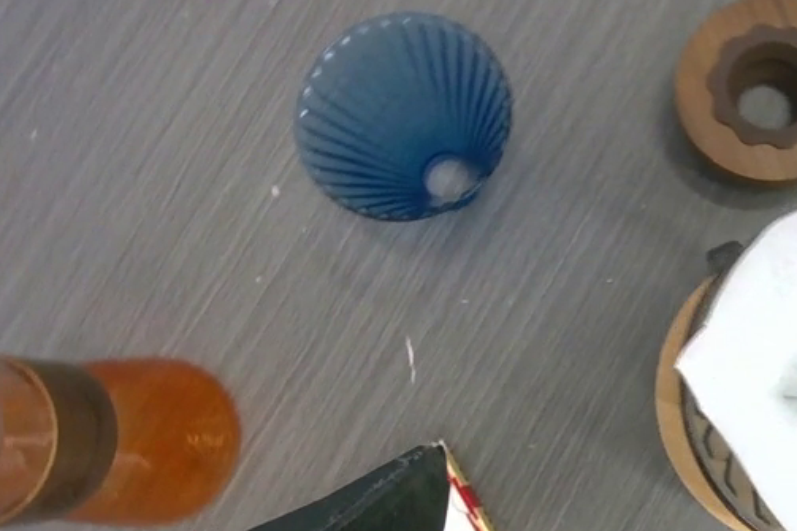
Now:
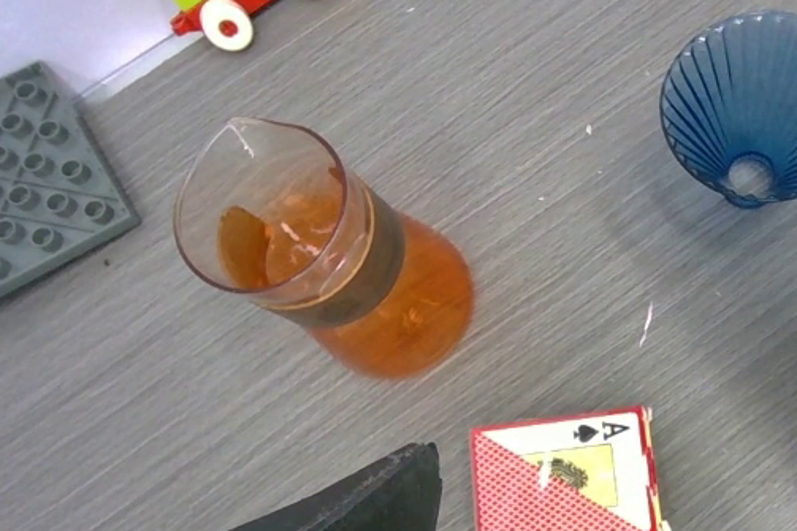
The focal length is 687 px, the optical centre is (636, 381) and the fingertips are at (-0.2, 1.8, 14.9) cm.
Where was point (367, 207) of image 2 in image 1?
[32, 382]
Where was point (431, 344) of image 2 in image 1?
[214, 465]
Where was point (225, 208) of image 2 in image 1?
out of view
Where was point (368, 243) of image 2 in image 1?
[54, 417]
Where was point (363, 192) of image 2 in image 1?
[22, 372]
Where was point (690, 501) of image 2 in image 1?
[518, 506]
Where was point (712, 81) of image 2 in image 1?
[351, 123]
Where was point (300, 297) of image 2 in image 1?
[0, 510]
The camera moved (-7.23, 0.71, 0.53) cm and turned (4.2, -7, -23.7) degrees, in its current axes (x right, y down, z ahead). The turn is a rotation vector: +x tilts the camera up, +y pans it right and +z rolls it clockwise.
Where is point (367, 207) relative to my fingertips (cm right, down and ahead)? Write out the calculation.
In image 1: (32, 382)
Lens distortion: small
Without the rotation = (32, 382) rotated by (-4.2, 7, 23.7) degrees = (204, 225)
Disparity in x = 204 − 367 = -163 px
Pixels from centre = 204 − 636 = -432 px
Depth = (focal length × move right − pixels from centre × move ahead) ÷ disparity = (687 × (-7.23) − (-432) × 0.53) ÷ (-163) = (-4967.01 − (-228.96)) ÷ (-163) = -4738.05 ÷ (-163) = 29.1 cm
Right of the camera = (x − centre x) × depth ÷ focal length = (367 − 636) × 29.1 ÷ 687 = -11.4 cm
Down from the camera = (y − centre y) × depth ÷ focal length = (207 − 381) × 29.1 ÷ 687 = -7.4 cm
From the fingertips = (right, down, depth) − fingertips = (-11.4, -7.4, 29.1) − (-0.2, 1.8, 14.9) = (-11.2, -9.2, 14.2) cm
If I closed now, would that point be between the fingertips? no
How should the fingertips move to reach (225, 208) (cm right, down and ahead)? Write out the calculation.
In image 1: out of view, so can't triangulate
Depth ≈ 29.0 cm
Right of the camera ≈ -17.5 cm
Down from the camera ≈ -7.4 cm
From the fingertips = (right, down, depth) − fingertips = (-17.5, -7.4, 29.0) − (-0.2, 1.8, 14.9) = (-17.3, -9.2, 14.1) cm
If I closed now, would that point be between the fingertips? no
